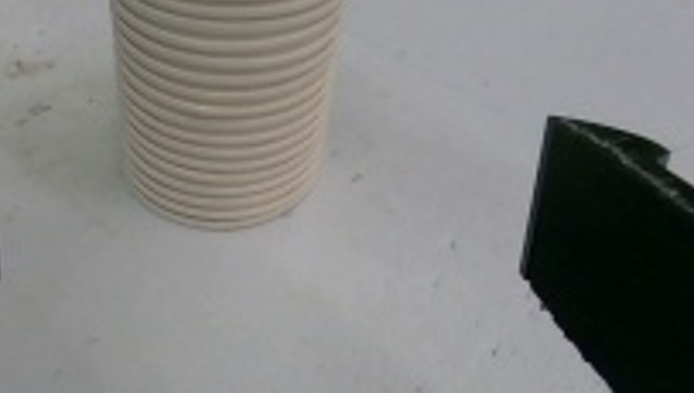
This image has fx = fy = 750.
**Question:** Pixel (179, 93) is how far from the camera (cm)? Answer in JSON.
**Answer:** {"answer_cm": 21.1}

**Question:** I need the actual distance from pixel (32, 117) to pixel (179, 93), not the on-screen one. I need it in cm. Answer in JSON.
**Answer:** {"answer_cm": 9.9}

**Question:** Between pixel (258, 350) and pixel (521, 18), how much farther out is the latter (cm)? Answer in JSON.
**Answer:** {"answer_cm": 15.9}

**Question:** Determine whether pixel (155, 76) is located at a distance greater than 33cm from the camera. Answer in JSON.
**Answer:** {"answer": false}

